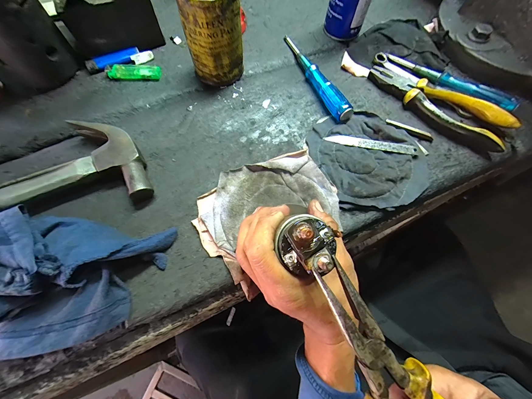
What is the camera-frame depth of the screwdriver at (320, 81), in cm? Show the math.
Edges: (285, 36), (348, 120)
Real size across the line of sight ≈ 16.1 cm
Size in pixels = √((348 - 285)² + (120 - 36)²) = 105 px
Focal length ≈ 230 px
Distance from the camera = focal length · real size / size in pixels = 230 · 16.1 / 105 = 35.3 cm
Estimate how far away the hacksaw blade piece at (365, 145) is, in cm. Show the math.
Edges: (325, 137), (418, 151)
Real size across the line of sight ≈ 12.7 cm
Size in pixels = √((418 - 325)² + (151 - 137)²) = 94 px
Distance from the camera = focal length · real size / size in pixels = 230 · 12.7 / 94 = 31.1 cm
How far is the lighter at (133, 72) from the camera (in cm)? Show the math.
Edges: (105, 72), (162, 72)
Real size across the line of sight ≈ 8.5 cm
Size in pixels = 162 - 105 = 57 px
Distance from the camera = focal length · real size / size in pixels = 230 · 8.5 / 57 = 34.3 cm
